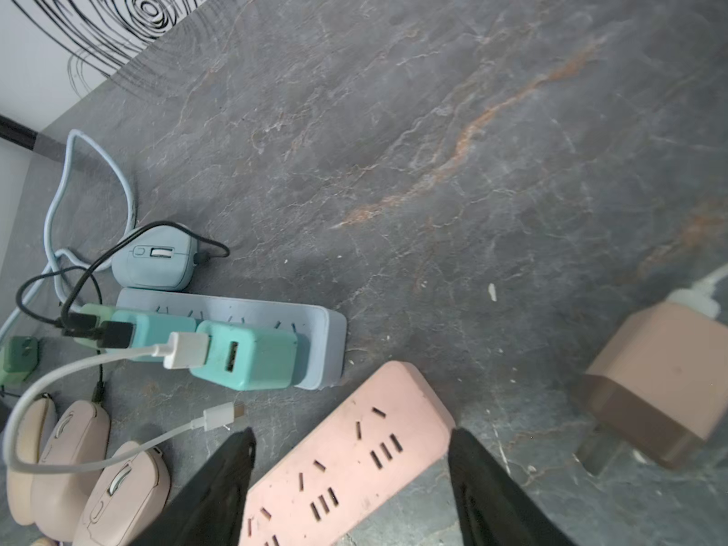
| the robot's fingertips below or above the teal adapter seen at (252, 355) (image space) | below |
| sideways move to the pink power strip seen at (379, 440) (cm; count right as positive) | +1.3 |
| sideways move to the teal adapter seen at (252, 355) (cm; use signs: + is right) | -4.5 |
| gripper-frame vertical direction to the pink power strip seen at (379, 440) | down |
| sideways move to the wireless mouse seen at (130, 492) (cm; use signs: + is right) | -16.1 |
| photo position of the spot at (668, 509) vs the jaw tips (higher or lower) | lower |
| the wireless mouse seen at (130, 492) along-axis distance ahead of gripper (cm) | 6.8 |
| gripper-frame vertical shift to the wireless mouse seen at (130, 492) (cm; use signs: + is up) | -14.6 |
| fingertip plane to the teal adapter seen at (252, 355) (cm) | 4.3 |
